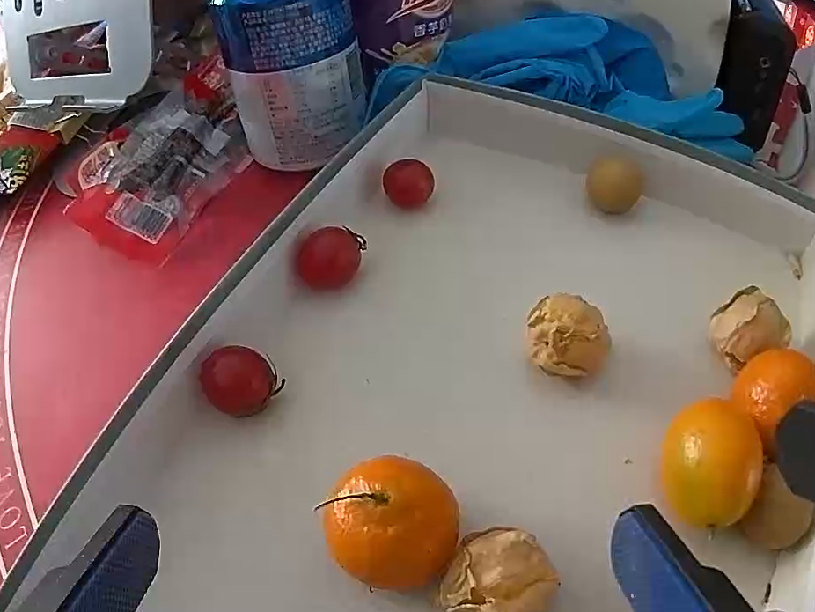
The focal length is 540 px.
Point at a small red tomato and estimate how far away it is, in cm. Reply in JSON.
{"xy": [238, 377], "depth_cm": 16.8}
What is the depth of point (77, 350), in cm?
21.2
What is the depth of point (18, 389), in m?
0.202
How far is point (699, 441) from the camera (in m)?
0.131
